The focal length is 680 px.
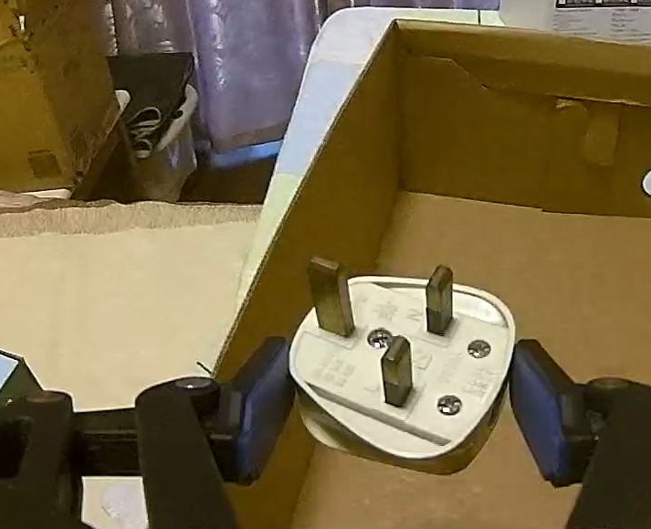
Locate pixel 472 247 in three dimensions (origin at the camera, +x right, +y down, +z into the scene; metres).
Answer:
(0.091, -0.010, 0.419)

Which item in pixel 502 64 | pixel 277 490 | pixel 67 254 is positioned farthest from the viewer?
pixel 67 254

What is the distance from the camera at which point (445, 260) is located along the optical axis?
412 millimetres

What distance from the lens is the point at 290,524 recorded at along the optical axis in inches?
11.72

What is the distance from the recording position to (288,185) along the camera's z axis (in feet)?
1.57

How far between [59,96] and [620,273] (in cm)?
89.1

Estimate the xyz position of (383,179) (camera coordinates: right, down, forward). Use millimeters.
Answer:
(34, -50, 400)

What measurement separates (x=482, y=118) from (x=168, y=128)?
1.17 metres

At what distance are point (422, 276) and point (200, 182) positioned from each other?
1.42 metres

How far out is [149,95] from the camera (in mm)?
1490

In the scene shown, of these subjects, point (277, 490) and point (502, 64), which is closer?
point (277, 490)

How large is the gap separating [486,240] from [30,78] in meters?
0.78

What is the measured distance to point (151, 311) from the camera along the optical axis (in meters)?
0.78

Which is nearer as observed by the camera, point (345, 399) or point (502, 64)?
point (345, 399)

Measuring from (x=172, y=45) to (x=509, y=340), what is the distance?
1.71m

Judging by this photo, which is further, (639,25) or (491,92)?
(639,25)

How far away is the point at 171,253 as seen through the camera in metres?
0.86

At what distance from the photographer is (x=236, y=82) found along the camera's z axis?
1.69m

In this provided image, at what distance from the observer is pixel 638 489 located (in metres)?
0.07

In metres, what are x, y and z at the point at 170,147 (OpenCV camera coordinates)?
(-0.350, -0.254, 1.483)

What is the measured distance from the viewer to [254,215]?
894 millimetres

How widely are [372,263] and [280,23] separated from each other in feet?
4.32

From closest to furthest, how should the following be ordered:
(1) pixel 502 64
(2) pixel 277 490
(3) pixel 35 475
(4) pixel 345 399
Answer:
1. (3) pixel 35 475
2. (4) pixel 345 399
3. (2) pixel 277 490
4. (1) pixel 502 64
